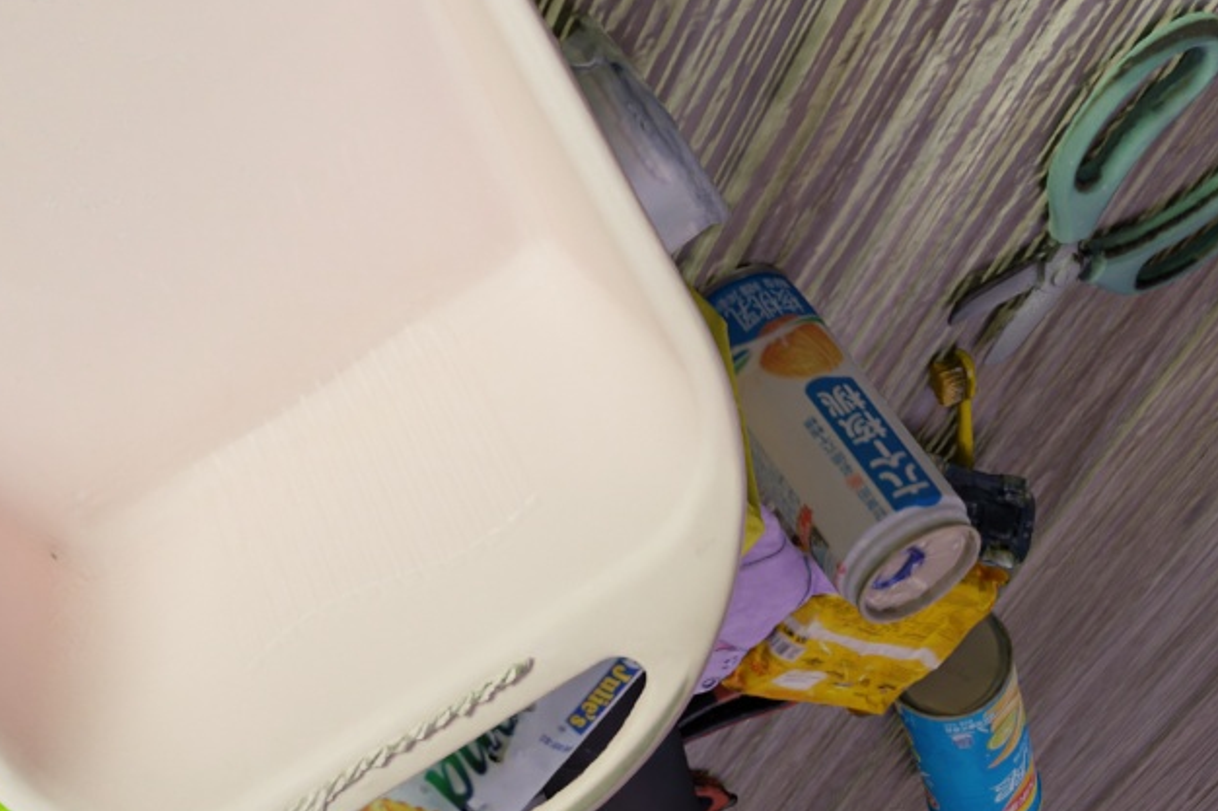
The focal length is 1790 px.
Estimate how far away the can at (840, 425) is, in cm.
63.8
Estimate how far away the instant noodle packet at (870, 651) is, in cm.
85.4
